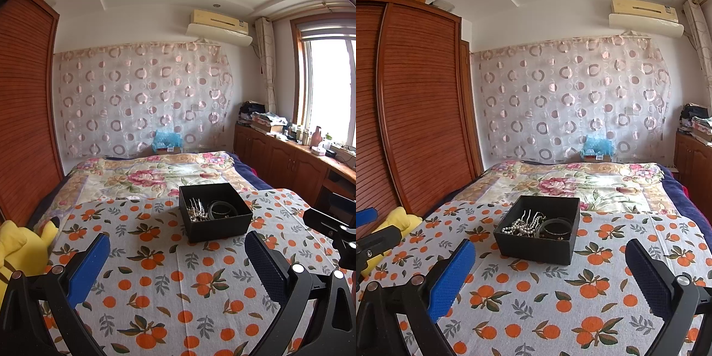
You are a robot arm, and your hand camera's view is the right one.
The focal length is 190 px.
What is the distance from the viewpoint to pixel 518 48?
5.993 feet

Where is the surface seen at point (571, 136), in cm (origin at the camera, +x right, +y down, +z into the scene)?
(41.9, -48.1, 208.9)

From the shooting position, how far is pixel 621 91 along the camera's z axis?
1708mm

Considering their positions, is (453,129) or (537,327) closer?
(537,327)

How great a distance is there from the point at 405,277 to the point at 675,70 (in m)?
2.587

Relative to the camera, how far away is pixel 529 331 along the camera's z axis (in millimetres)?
176

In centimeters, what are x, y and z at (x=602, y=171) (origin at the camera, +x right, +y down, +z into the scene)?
(50.8, -5.4, 132.3)

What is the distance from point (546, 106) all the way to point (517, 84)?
44.4cm

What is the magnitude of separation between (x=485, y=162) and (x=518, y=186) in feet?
4.532

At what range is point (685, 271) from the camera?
7.66 inches

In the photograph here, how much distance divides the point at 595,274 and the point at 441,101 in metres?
1.297

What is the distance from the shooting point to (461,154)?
52.42 inches

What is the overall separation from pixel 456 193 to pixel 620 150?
175.7cm

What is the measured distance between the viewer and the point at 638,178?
1.155m

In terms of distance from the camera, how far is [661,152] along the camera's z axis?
5.839 ft

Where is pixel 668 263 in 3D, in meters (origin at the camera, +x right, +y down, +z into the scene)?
(0.221, 0.140, 0.223)

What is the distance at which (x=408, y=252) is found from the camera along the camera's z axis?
1.095 feet

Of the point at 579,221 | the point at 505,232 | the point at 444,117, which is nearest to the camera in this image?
the point at 505,232

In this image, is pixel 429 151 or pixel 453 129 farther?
pixel 453 129

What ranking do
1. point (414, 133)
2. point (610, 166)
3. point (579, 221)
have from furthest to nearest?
point (610, 166) > point (414, 133) > point (579, 221)

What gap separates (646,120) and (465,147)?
1853 mm

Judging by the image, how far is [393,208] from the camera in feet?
2.549

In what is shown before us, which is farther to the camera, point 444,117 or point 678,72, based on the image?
point 678,72
